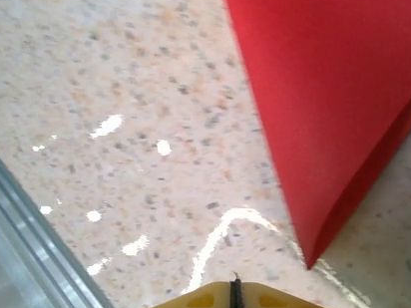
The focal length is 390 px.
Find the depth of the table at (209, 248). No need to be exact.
13 cm.
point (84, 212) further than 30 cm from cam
No.
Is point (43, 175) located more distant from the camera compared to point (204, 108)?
Yes.
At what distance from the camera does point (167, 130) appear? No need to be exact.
12 cm.
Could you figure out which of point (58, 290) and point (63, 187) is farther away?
Point (58, 290).
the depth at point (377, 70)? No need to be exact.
7 cm.
